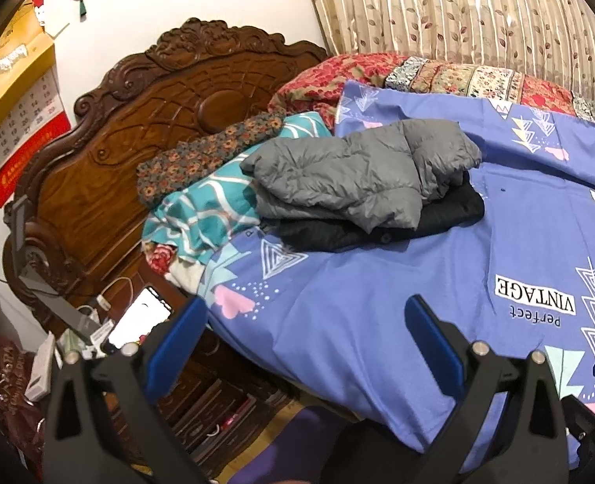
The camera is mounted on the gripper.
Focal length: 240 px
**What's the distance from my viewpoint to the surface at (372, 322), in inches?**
approx. 11.2 inches

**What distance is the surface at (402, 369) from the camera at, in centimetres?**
approx. 22.2 centimetres

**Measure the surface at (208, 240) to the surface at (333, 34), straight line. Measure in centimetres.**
approx. 133.1 centimetres

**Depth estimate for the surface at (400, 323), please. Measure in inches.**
approx. 10.5 inches

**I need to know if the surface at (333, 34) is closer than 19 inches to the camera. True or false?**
false

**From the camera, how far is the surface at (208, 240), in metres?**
approx. 0.456 metres

